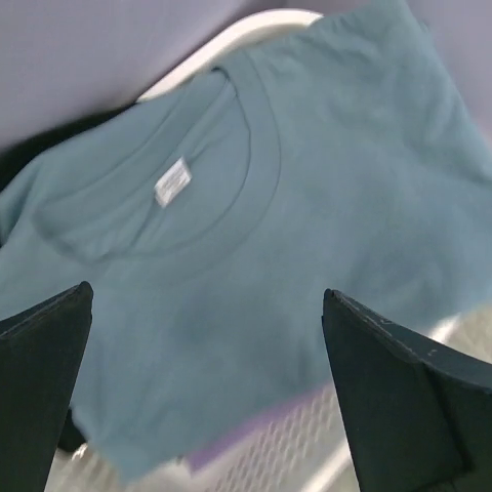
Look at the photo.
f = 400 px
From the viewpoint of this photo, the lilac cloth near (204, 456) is 0.28 m away.
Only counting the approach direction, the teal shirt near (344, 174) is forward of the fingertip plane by 0.14 m.
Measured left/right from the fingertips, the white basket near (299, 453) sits 0.06 m to the right.
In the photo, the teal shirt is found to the right of the gripper.
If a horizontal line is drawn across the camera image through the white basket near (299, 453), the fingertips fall above it.
